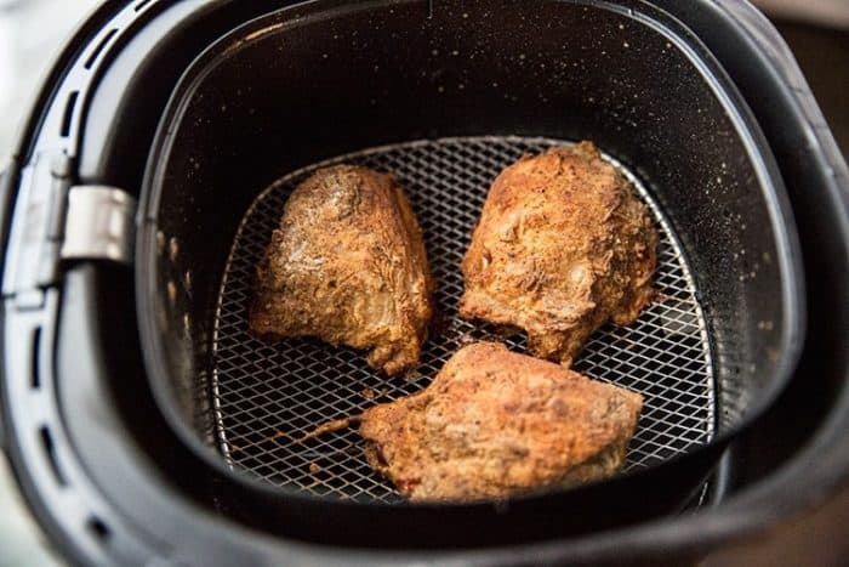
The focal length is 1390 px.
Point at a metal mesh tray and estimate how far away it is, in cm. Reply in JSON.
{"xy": [352, 387], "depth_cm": 57.5}
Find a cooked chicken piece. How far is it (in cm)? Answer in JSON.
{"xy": [499, 427], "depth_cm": 50.7}
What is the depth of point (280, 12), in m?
0.580
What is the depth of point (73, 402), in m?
0.474
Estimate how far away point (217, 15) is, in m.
0.571
